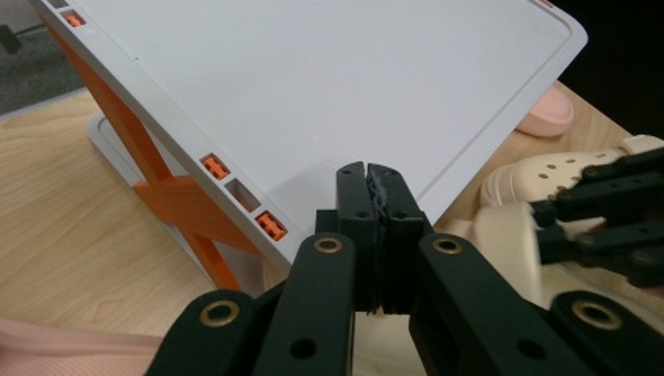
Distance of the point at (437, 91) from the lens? 154 millimeters.
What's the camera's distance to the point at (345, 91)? 141 millimeters.
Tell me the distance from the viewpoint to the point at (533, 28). 203 millimeters.
